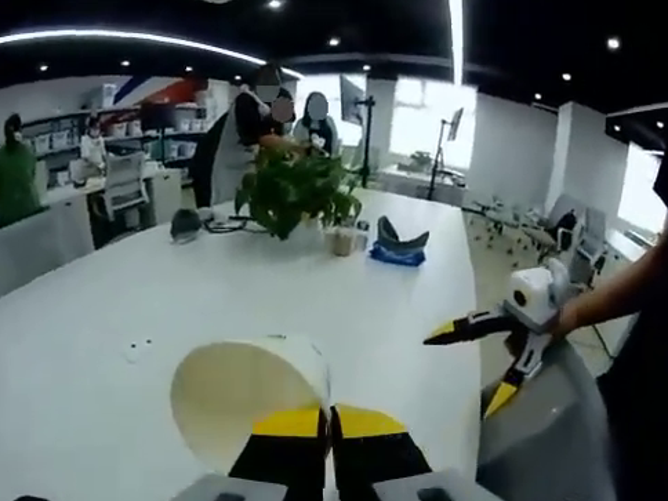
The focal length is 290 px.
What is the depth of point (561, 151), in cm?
346.6
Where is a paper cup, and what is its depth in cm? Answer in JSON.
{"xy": [231, 384], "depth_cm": 10.8}
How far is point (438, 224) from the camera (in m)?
1.383
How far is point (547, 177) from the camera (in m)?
4.126
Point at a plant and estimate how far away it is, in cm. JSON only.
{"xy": [289, 188], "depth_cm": 77.2}
